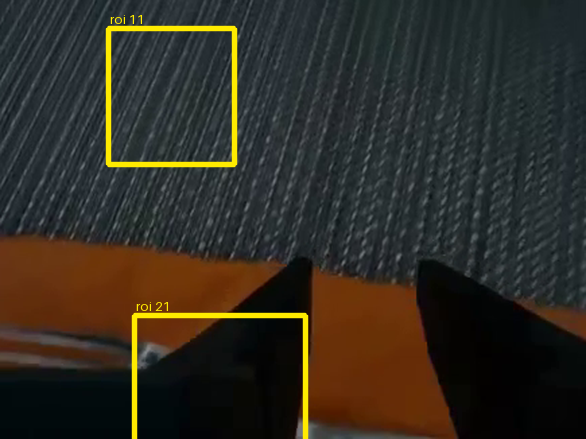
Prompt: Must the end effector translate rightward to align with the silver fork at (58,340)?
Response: no

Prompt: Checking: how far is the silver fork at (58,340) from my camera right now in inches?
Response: about 6.3 inches

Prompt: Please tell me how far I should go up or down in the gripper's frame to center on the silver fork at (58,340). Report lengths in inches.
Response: down: 1.9 inches

